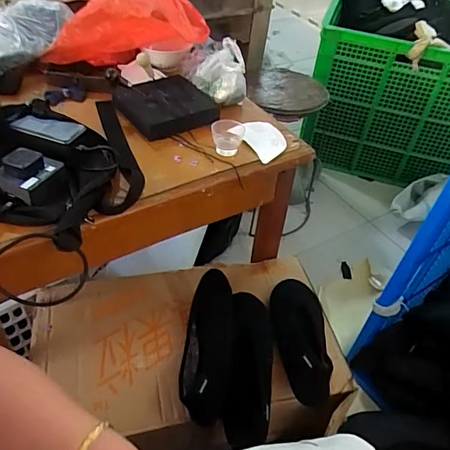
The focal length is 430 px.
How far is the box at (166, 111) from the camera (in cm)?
76.7
